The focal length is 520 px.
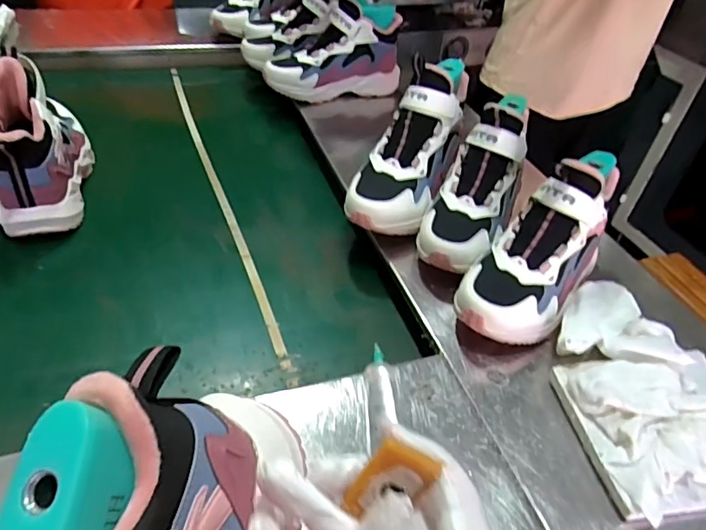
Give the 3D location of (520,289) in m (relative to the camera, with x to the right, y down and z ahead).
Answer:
(0.155, 0.023, 0.483)

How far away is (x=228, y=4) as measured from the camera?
986 mm

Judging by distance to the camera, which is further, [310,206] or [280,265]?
[310,206]

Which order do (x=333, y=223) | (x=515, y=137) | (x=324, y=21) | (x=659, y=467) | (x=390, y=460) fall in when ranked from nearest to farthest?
(x=390, y=460) → (x=659, y=467) → (x=515, y=137) → (x=333, y=223) → (x=324, y=21)

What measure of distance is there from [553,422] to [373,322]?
0.198 metres

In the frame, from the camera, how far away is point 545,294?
0.487 metres

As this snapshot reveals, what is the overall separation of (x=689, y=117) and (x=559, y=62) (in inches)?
37.33

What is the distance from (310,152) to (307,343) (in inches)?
15.76

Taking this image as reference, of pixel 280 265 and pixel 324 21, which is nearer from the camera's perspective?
pixel 280 265

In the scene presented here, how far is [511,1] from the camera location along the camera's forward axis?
956 millimetres

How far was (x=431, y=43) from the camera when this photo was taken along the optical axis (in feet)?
4.550

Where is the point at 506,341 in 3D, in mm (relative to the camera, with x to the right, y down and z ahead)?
(141, 71, 479)

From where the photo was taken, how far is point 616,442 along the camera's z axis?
0.413 metres

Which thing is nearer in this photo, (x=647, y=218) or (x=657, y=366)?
(x=657, y=366)

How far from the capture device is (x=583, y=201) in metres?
0.480

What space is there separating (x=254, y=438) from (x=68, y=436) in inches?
3.83

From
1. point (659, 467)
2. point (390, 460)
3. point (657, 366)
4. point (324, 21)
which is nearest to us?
point (390, 460)

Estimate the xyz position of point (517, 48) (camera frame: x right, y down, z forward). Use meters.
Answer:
(0.293, -0.388, 0.931)

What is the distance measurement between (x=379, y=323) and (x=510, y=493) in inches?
8.43

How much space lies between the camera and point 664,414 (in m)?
0.428

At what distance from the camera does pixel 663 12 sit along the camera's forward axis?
919 mm

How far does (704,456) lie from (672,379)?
0.216 ft

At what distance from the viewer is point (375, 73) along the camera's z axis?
86.1 cm
